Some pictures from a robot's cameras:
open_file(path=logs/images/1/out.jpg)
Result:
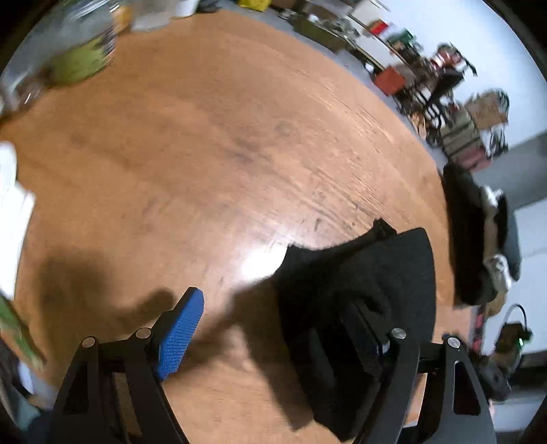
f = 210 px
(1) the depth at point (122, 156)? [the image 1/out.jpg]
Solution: 0.151 m.
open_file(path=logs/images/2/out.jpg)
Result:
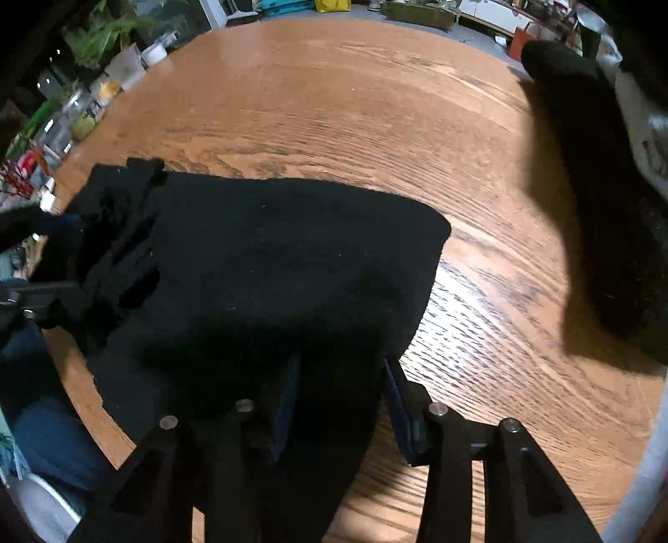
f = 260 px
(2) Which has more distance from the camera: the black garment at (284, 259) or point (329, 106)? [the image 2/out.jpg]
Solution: Point (329, 106).
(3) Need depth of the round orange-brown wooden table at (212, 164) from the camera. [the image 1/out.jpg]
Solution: 0.188 m.
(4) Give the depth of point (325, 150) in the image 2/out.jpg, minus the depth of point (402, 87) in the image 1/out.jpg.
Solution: -1.170 m.
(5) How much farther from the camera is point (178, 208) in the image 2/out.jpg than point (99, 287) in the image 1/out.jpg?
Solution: 0.027 m.
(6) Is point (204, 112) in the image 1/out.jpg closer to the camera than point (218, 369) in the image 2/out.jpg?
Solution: No.
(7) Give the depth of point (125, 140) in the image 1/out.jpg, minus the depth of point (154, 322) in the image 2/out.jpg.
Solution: 0.021 m.
